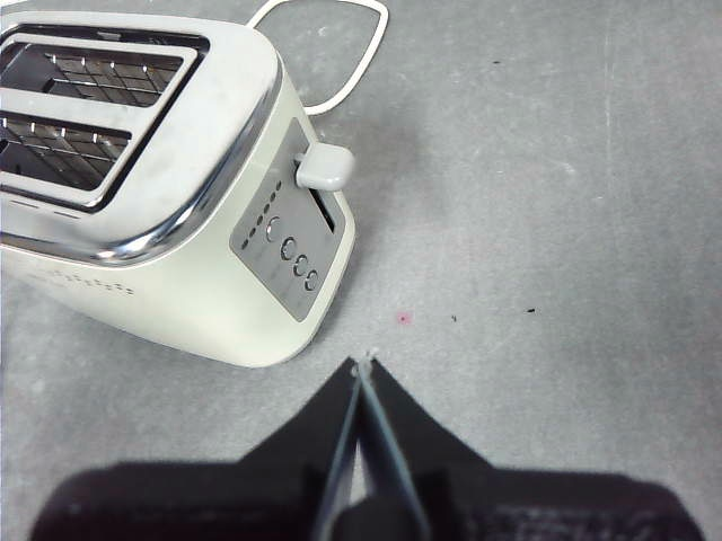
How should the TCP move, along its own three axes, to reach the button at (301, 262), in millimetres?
41 mm left, then 36 mm down, then 175 mm forward
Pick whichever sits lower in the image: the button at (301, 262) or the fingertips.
the fingertips
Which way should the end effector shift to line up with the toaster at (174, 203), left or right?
left
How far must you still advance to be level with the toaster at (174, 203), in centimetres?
10.5 cm
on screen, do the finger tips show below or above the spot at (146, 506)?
above
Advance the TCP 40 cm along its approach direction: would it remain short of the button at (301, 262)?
no
